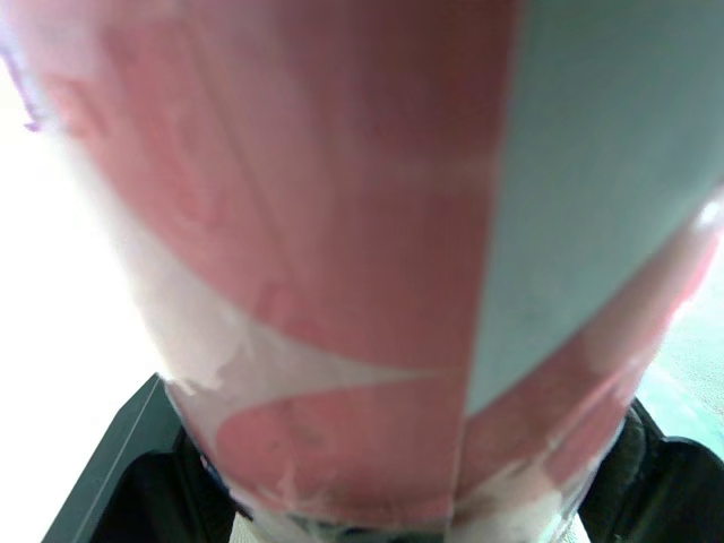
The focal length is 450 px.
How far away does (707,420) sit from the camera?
0.192ft

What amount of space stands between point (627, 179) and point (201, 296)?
49 mm

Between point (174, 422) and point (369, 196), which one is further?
point (174, 422)

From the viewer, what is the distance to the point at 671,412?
0.061 m

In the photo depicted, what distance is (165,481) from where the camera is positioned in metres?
0.063

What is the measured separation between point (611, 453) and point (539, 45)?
0.059 meters

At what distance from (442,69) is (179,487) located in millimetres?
64

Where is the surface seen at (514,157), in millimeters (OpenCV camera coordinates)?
(14, -11, 42)

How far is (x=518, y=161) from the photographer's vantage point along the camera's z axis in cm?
4.2

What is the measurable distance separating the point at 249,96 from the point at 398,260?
2.1 cm

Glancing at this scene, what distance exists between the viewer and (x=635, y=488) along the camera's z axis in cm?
6.4

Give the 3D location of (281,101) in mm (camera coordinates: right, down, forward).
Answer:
(-7, -15, 40)

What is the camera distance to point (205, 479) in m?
0.066

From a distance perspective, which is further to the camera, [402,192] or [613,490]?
[613,490]

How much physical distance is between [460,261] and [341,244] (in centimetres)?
1.2

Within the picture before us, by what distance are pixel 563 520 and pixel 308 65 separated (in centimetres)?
7.5

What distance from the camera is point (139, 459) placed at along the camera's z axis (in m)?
0.060

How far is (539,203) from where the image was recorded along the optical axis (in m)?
0.044

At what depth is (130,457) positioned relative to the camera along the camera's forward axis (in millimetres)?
60

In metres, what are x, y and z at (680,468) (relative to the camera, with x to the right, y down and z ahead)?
(0.043, 0.027, 0.059)

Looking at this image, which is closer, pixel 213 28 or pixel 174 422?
pixel 213 28
